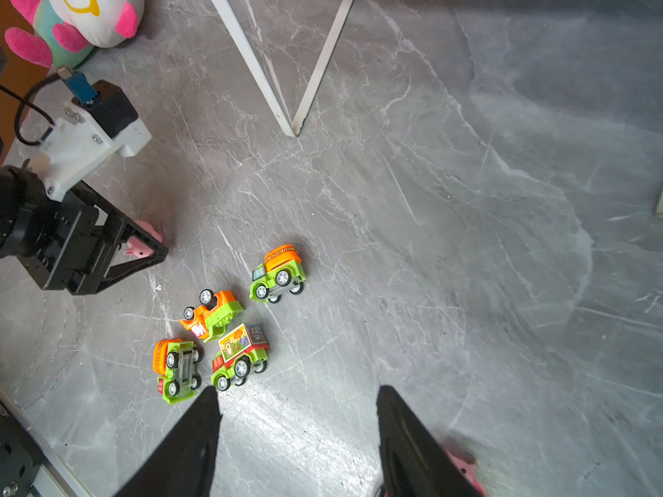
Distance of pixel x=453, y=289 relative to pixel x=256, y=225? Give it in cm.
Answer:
18.2
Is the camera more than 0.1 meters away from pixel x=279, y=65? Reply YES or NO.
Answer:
YES
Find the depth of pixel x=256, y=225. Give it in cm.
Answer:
27.2
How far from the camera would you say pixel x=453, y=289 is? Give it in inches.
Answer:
9.0
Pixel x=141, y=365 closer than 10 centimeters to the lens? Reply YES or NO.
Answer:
NO
